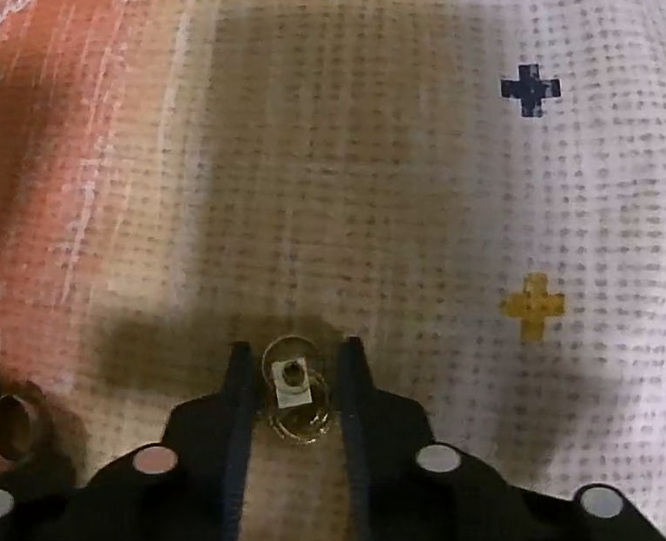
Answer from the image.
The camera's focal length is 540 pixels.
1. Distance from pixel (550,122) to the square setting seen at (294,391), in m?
Approximately 0.093 m.
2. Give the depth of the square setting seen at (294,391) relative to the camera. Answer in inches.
I'd say 4.8 in.
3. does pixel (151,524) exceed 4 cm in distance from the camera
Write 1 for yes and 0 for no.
1
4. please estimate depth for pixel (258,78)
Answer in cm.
Maybe 14.1 cm.
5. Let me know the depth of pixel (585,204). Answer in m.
0.120 m, roughly.
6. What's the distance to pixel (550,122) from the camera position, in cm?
That's 12.7 cm.
